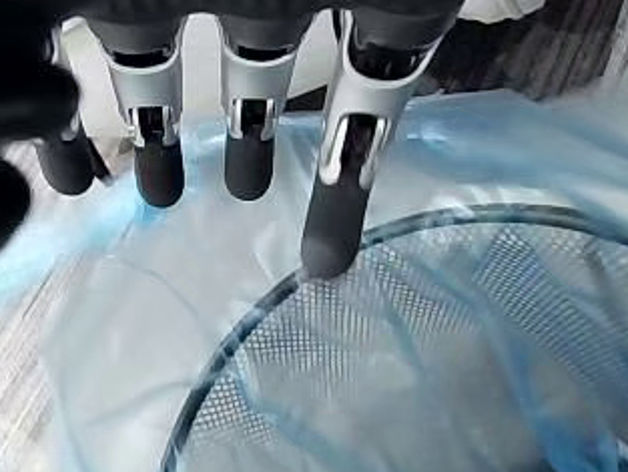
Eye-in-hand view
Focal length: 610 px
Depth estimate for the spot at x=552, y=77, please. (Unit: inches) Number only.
20.9
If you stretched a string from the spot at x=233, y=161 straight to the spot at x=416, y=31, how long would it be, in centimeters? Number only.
11.3
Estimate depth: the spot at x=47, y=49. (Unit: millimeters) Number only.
57
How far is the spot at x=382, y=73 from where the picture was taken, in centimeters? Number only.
11.9
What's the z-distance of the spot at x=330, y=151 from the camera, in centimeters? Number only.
14.2
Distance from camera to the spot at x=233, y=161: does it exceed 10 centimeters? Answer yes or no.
yes
